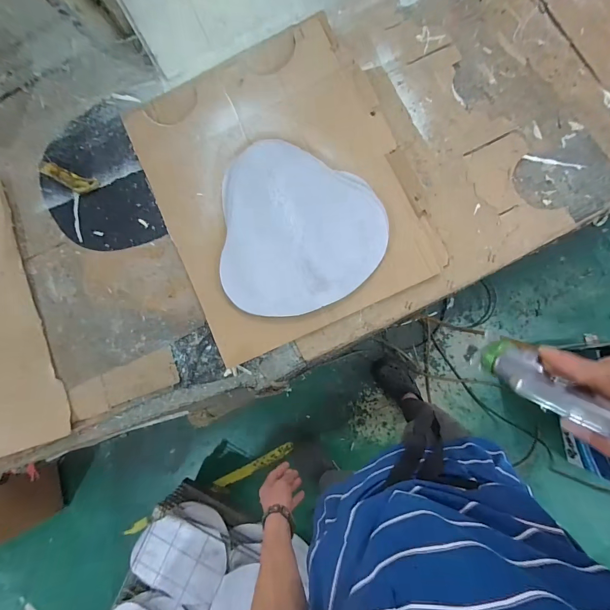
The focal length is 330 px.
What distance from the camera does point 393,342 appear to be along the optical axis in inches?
53.04

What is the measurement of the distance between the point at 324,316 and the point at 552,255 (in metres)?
1.20

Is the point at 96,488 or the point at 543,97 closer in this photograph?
the point at 543,97

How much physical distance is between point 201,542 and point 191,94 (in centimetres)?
131.3

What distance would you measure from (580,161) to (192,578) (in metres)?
1.59

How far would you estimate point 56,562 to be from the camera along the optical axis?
1.43 meters

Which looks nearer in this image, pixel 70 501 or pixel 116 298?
pixel 116 298

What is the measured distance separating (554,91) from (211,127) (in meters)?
0.75

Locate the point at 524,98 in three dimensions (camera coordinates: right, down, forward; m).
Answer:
(0.479, -0.451, 0.722)

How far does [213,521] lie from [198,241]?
988mm

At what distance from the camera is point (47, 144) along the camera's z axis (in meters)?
0.76

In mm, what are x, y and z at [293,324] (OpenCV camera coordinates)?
(-24, 40, 684)

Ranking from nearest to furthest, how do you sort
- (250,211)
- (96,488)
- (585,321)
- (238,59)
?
(250,211), (238,59), (585,321), (96,488)

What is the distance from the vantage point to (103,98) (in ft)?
2.49

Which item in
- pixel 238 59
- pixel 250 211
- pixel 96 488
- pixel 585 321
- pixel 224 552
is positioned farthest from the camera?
pixel 96 488

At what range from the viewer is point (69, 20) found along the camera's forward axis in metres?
0.73

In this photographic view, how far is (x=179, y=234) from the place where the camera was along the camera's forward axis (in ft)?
2.35

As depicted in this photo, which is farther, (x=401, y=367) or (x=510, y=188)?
(x=401, y=367)

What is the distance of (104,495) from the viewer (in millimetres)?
1453

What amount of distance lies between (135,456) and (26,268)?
40.64 inches

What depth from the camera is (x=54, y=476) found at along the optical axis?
1357 millimetres

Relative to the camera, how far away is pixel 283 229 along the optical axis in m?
0.66

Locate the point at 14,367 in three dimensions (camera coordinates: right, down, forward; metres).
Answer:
(-0.645, 0.139, 0.734)
